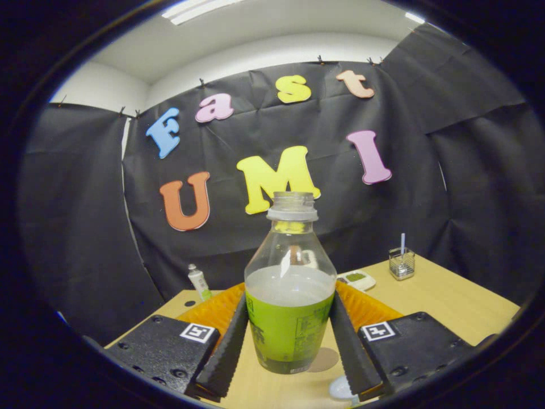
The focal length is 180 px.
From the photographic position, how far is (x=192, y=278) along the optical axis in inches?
23.29

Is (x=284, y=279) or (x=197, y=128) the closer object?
(x=284, y=279)

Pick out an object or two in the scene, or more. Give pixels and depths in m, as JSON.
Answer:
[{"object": "orange mat", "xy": [371, 309], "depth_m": 0.078}]

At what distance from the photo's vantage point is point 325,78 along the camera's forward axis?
82.1 cm

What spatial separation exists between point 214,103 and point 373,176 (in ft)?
3.29

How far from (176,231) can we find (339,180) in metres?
0.85

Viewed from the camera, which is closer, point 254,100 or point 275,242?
point 275,242

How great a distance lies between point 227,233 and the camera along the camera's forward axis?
0.81 m

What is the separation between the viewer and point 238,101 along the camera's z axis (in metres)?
0.88

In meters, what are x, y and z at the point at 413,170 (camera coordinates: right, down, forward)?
(0.691, -0.203, 0.694)

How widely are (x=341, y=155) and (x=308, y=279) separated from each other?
0.79m

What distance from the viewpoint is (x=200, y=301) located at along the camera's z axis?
22.79 inches

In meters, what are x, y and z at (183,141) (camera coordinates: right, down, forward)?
(-0.517, -0.410, 0.899)

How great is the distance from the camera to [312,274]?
96 mm

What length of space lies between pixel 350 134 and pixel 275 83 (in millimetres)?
581

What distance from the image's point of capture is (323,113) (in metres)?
0.80

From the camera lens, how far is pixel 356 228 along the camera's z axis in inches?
28.61
